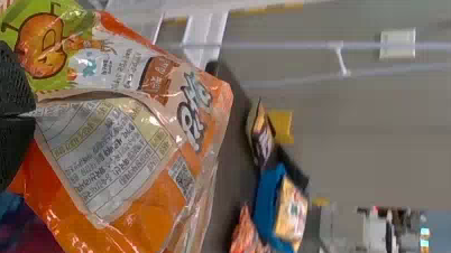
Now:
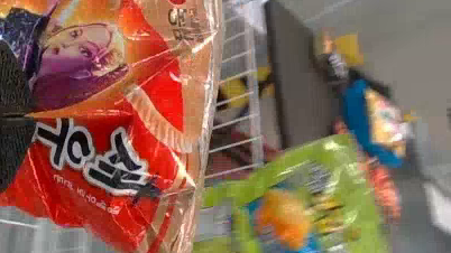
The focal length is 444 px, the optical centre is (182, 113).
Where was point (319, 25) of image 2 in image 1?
[258, 95]
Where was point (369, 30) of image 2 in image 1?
[306, 116]
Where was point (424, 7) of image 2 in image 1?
[363, 113]
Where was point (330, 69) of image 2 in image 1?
[257, 148]
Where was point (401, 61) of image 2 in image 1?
[326, 153]
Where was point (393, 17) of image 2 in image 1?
[332, 111]
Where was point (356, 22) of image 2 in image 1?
[296, 103]
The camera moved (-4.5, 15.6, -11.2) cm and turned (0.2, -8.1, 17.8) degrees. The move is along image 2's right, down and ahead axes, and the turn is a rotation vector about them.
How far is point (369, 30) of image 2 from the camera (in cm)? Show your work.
Match in image 1: (306, 116)
Lens distortion: small
Without the rotation = (306, 116) rotated by (-0.2, 8.1, -17.8) degrees = (371, 68)
Shift in y = 68 - 30 = 38 px
Pixels from centre = 68 - 113 = -45 px
Depth = (focal length * move down - pixels from centre * move ahead) / shift = (444 * 15.6 - (-45) * (-11.2)) / 38 = (6926.4 - 504) / 38 = 6422.4 / 38 = 169.0 cm
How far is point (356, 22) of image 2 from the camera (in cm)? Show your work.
Match in image 1: (296, 103)
Lens distortion: small
Without the rotation = (296, 103) rotated by (-0.2, 8.1, -17.8) degrees = (356, 58)
Shift in y = 58 - 22 = 36 px
Pixels from centre = 58 - 113 = -55 px
Depth = (focal length * move down - pixels from centre * move ahead) / shift = (444 * 15.6 - (-55) * (-11.2)) / 36 = (6926.4 - 616) / 36 = 6310.4 / 36 = 175.3 cm
